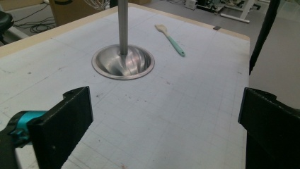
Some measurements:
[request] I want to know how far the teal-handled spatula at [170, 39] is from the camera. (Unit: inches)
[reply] 18.7in.
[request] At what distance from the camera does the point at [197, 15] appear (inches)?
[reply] 112.1in.
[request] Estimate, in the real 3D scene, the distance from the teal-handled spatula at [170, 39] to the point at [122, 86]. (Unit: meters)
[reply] 0.251m.
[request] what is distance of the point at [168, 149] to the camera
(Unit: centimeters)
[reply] 22.3cm.
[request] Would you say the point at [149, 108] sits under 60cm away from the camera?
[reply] Yes.
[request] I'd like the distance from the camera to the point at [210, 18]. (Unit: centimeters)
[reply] 281.9cm.
